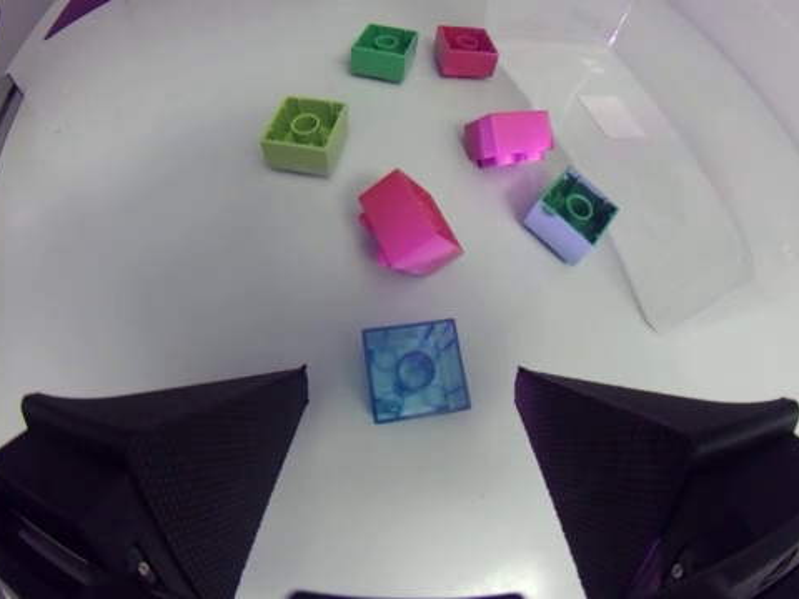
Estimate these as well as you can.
Please say whether the translucent blue brick near x=418, y=388 is narrow enough for gripper fingers that open to 2 cm.
A) Yes B) No
B) No

Up or down in the image: which way must the pink brick near x=403, y=222 move to reach the translucent blue brick near x=418, y=388?
A) up B) down
B) down

